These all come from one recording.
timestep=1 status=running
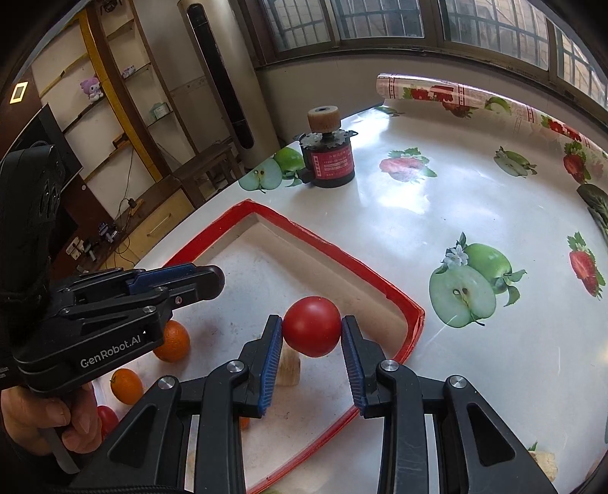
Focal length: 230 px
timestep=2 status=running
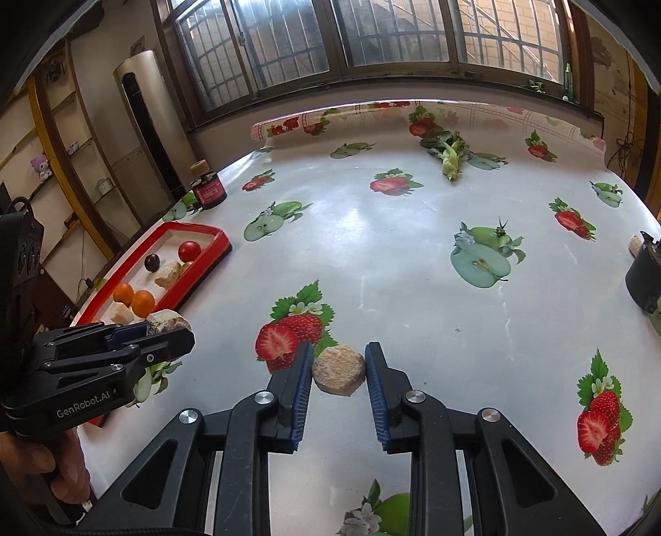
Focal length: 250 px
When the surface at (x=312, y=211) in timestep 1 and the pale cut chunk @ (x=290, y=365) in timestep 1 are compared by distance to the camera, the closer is the pale cut chunk @ (x=290, y=365) in timestep 1.
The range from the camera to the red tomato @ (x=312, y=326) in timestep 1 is 0.114 meters.
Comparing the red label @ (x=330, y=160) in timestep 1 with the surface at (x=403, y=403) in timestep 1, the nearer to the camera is the surface at (x=403, y=403) in timestep 1.
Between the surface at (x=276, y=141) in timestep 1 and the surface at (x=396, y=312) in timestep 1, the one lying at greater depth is the surface at (x=276, y=141) in timestep 1.
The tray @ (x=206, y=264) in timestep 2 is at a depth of 0.274 meters.
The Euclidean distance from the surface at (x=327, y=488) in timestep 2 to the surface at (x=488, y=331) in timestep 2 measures 0.158 meters.
